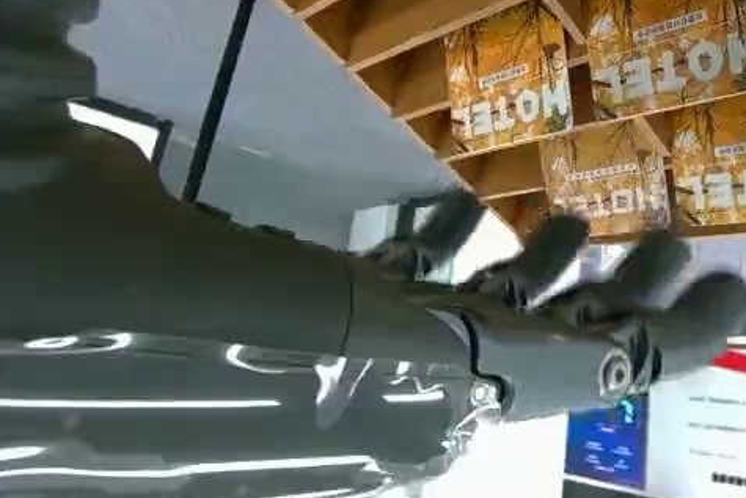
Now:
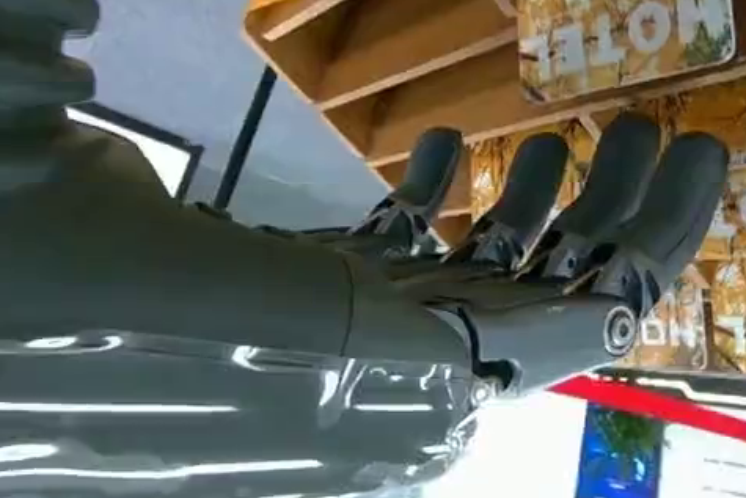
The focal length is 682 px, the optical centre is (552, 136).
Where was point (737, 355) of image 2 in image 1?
[697, 211]
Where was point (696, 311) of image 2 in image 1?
[659, 177]
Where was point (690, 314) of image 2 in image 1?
[653, 180]
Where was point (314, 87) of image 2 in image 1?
out of view
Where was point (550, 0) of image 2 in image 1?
out of view
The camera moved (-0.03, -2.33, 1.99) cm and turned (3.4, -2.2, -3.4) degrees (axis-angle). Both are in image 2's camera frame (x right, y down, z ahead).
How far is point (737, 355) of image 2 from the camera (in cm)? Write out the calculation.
Same point in image 1: (697, 211)
Lens distortion: small
Corrected for the turn = (697, 211) rotated by (-3.4, 2.2, 3.4) degrees = (720, 263)
Parallax in y = 263 - 355 = -92 px
Pixels from centre = 263 - 136 = 127 px
Depth = (focal length * move down - pixels from centre * move ahead) / parallax = (682 * (-2.33) - 127 * 1.99) / (-92) = (-1589.06 - 252.73) / (-92) = -1841.79 / (-92) = 20.0 cm
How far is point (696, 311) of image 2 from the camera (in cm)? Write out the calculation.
Same point in image 1: (659, 177)
Lens distortion: small
Corrected for the turn = (659, 177) rotated by (-3.4, 2.2, 3.4) degrees = (683, 225)
Parallax in y = 225 - 311 = -86 px
Pixels from centre = 225 - 136 = 89 px
Depth = (focal length * move down - pixels from centre * move ahead) / parallax = (682 * (-2.33) - 89 * 1.99) / (-86) = (-1589.06 - 177.11) / (-86) = -1766.17 / (-86) = 20.5 cm
